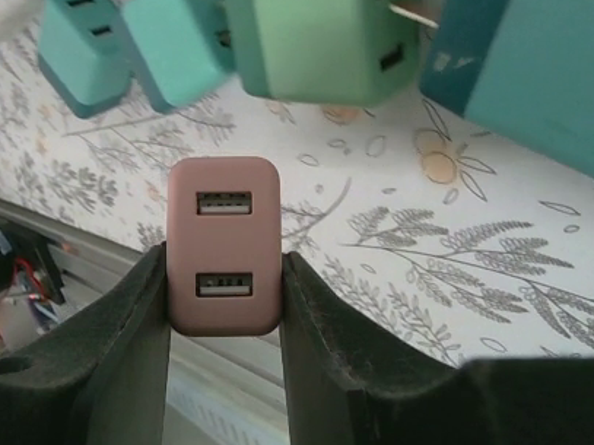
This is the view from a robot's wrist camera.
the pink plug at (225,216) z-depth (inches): 5.0
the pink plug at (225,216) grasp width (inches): 1.0
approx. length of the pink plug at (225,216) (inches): 1.5
